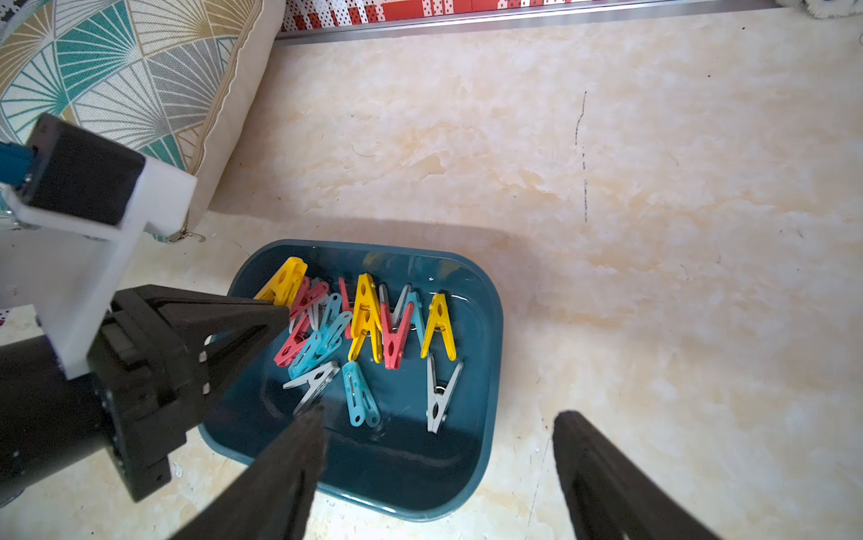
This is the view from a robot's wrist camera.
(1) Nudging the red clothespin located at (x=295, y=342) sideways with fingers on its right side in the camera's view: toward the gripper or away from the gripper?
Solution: away from the gripper
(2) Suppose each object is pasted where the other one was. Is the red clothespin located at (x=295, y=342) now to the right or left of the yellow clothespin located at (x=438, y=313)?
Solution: right
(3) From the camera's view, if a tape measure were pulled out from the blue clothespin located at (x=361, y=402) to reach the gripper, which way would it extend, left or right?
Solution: right
